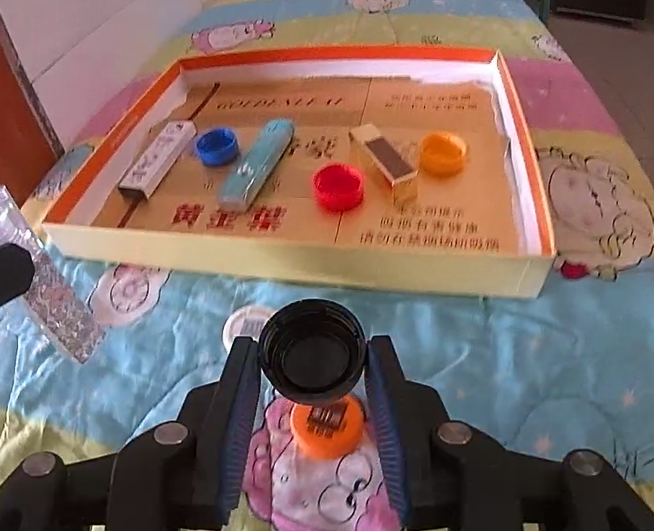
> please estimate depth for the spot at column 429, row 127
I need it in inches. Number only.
11.9
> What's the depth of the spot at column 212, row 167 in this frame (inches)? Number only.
11.9
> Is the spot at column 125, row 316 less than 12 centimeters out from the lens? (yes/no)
No
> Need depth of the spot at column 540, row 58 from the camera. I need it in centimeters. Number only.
37.6
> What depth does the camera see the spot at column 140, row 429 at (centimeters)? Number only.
18.8
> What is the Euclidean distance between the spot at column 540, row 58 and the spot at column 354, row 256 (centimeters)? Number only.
33.5
